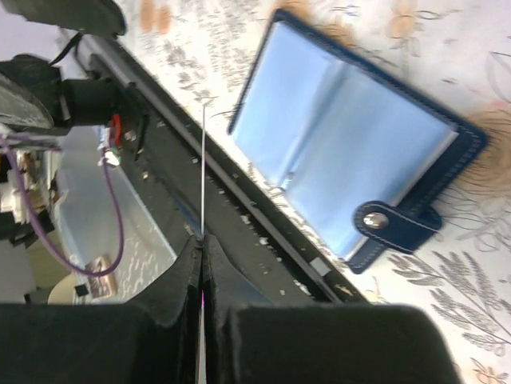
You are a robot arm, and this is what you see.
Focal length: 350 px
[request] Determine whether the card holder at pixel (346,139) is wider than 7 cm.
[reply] yes
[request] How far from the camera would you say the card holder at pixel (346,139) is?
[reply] 20.1 cm
